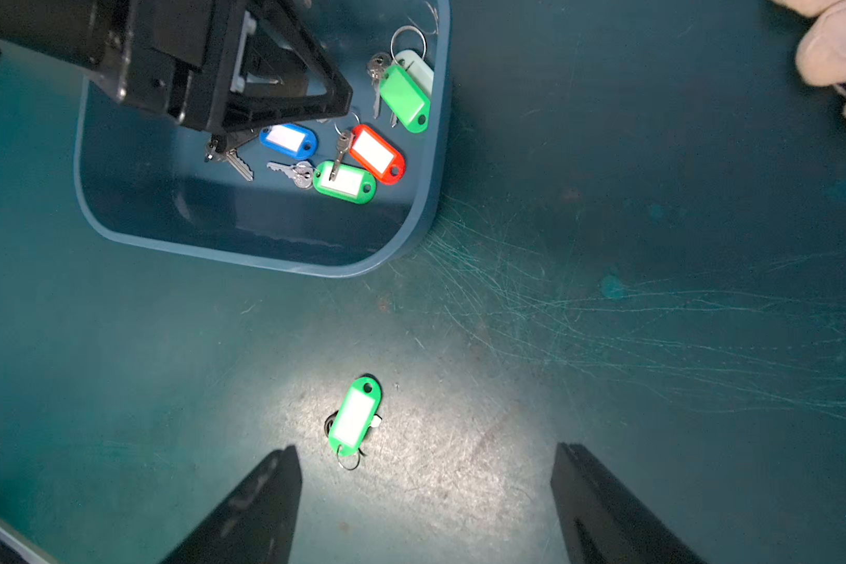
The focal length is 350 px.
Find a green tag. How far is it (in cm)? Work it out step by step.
Location: (355, 418)
Edges: (338, 456), (375, 381)
Size in pixels = sqrt((375 - 338)^2 + (456 - 381)^2) = 84 px
Physical size ≈ 5.5 cm
Distance = focal length * physical size / size in pixels = 350 * 5.5 / 84 = 22.9 cm
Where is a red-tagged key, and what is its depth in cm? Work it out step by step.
Location: (372, 151)
Edges: (353, 134), (401, 177)
Size in pixels = sqrt((401 - 353)^2 + (177 - 134)^2) = 64 px
Physical size ≈ 4.5 cm
Distance = focal length * physical size / size in pixels = 350 * 4.5 / 64 = 24.6 cm
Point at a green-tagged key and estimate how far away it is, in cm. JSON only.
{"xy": [351, 186], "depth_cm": 24.3}
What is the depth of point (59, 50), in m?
0.127
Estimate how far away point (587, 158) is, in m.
0.209
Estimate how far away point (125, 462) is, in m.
0.297
